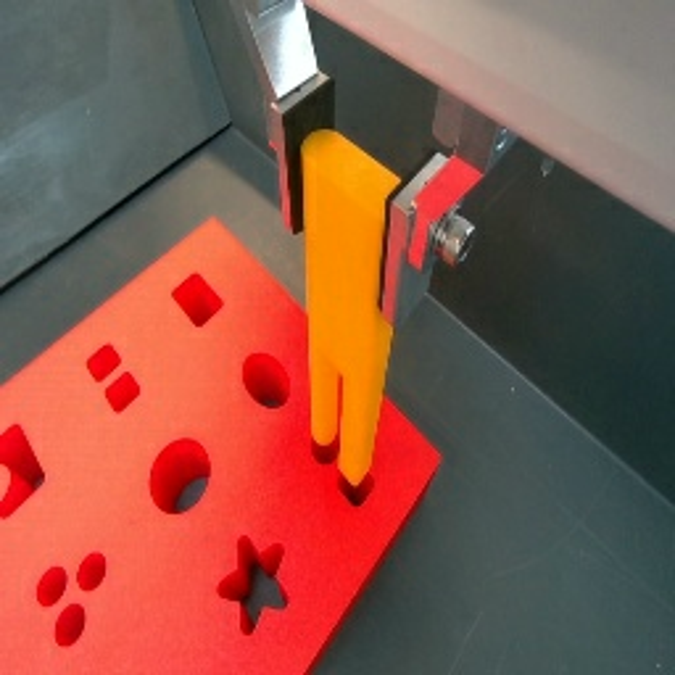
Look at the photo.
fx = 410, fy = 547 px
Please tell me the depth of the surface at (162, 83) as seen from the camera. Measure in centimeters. 43.3cm
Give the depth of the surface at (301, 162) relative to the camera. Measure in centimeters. 13.9cm
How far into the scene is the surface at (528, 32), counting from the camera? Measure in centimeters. 6.7cm
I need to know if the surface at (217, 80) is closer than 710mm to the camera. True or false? true
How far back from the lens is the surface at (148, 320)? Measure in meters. 0.292m
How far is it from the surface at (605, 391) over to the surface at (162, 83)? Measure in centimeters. 46.4cm
